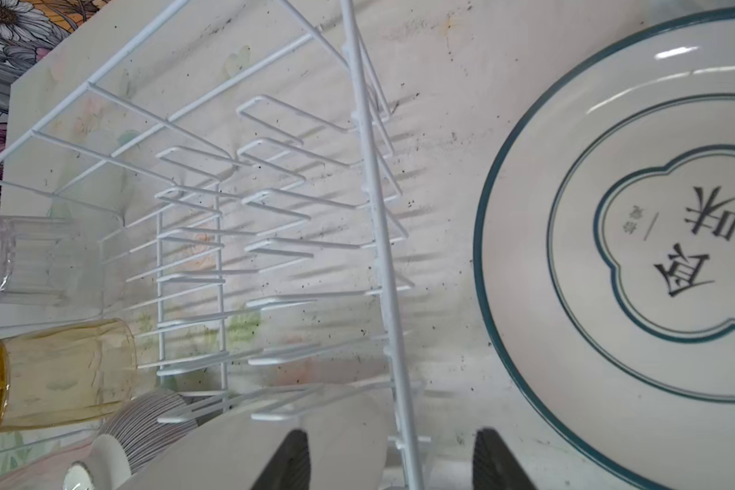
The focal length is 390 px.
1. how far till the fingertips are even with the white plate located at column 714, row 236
About 0.077 metres.
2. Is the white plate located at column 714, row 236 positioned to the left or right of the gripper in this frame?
Right.
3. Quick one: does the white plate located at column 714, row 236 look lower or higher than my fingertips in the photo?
Higher.
